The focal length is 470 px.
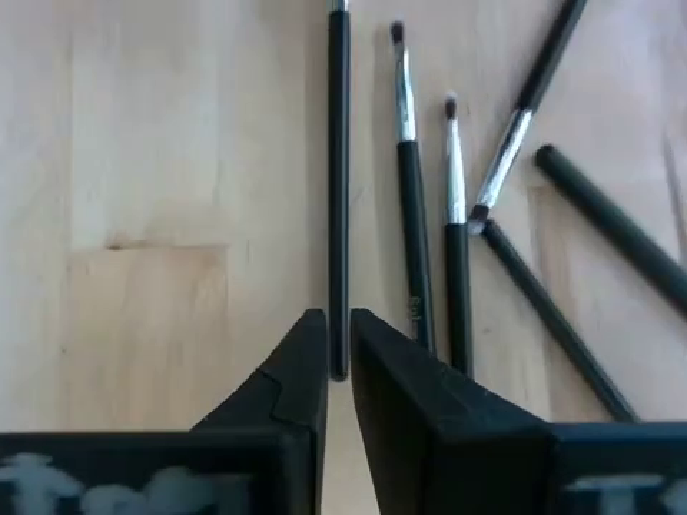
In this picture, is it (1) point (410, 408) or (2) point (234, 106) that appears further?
(2) point (234, 106)

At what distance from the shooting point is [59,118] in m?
0.12

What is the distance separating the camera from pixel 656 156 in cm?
14.5

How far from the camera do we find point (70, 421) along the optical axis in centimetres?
11.7

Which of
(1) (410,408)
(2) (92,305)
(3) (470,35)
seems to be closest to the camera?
(1) (410,408)

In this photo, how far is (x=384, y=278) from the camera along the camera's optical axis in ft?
0.43

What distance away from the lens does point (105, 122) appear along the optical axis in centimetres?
12.7

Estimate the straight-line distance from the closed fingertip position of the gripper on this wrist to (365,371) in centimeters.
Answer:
1.8

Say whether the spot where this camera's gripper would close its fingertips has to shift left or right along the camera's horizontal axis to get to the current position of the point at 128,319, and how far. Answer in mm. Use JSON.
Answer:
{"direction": "left", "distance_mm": 59}

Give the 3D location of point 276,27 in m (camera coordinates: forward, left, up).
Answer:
(0.136, 0.020, 0.069)

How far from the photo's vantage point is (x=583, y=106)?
0.14m

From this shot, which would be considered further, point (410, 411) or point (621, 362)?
point (621, 362)

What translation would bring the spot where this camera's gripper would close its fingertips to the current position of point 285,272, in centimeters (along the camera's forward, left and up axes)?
(1.9, 1.7, 1.3)

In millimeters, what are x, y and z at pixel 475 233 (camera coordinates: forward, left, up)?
(134, -37, 7)

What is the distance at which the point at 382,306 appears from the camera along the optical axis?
0.428ft

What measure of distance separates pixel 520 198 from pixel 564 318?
0.04 meters

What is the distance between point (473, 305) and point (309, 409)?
0.270 ft

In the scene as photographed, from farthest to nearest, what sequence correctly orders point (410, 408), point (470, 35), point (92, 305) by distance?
point (470, 35) → point (92, 305) → point (410, 408)

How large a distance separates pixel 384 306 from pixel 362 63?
0.236ft

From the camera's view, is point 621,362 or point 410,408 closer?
point 410,408

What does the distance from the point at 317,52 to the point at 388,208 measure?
0.168 feet

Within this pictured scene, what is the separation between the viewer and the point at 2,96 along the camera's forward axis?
0.12m

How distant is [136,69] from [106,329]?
7.5 centimetres

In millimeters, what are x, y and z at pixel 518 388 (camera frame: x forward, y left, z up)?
(133, -48, -36)

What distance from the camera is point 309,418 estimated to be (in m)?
0.06

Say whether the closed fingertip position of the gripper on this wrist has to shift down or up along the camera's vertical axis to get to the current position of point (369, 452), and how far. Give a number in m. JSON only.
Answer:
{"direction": "down", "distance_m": 0.021}
